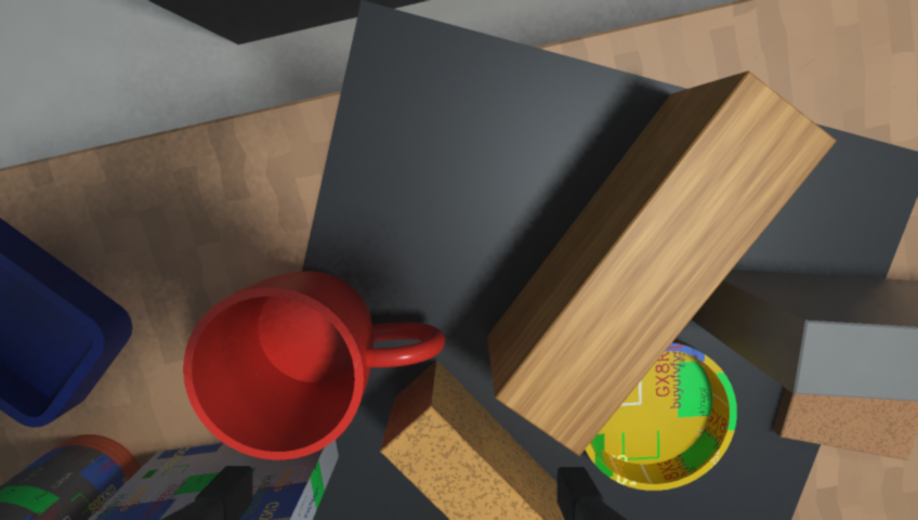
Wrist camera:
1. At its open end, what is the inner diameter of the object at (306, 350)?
8 cm
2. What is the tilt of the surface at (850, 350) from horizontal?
0°
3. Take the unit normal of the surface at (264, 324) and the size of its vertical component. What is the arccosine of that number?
1°
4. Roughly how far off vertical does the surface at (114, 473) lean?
0°
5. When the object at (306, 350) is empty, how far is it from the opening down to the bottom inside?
8 cm
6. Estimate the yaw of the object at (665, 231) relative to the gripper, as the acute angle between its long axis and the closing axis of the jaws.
55°
